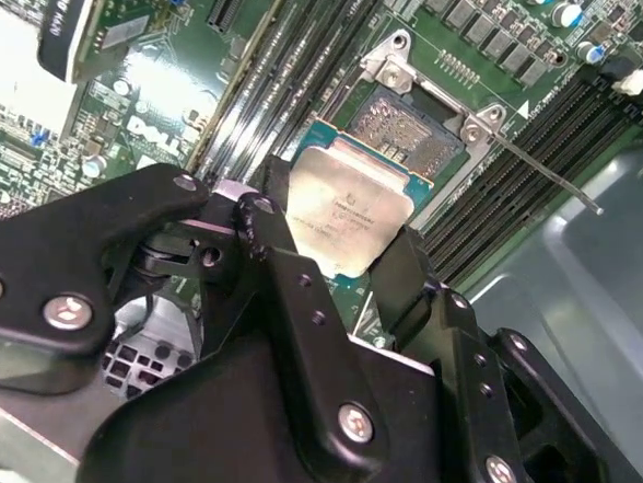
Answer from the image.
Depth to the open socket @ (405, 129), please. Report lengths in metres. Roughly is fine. 0.20 m
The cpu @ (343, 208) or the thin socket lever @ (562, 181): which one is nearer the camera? the cpu
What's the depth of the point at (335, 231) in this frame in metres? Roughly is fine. 0.15 m
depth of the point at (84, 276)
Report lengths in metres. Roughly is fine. 0.07 m
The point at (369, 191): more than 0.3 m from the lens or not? no
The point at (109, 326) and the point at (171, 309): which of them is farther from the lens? the point at (171, 309)
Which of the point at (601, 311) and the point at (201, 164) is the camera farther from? the point at (201, 164)
